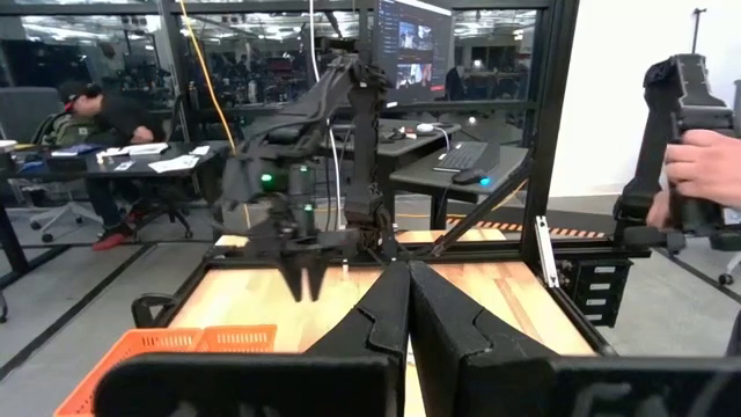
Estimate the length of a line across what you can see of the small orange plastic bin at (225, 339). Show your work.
Physical size ≈ 11.4 cm
Edges: (199, 338), (273, 338)
Apparent size = 273 - 199 = 74 px
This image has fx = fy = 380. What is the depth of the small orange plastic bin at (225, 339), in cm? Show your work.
Distance = focal length × physical size / apparent size = 380 × 11.4 / 74 = 58.5 cm
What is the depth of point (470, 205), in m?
1.198
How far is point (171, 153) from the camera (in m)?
2.162
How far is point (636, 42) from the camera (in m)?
2.819
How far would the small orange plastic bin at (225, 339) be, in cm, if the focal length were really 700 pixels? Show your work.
Distance = focal length × physical size / apparent size = 700 × 11.4 / 74 = 107.8 cm
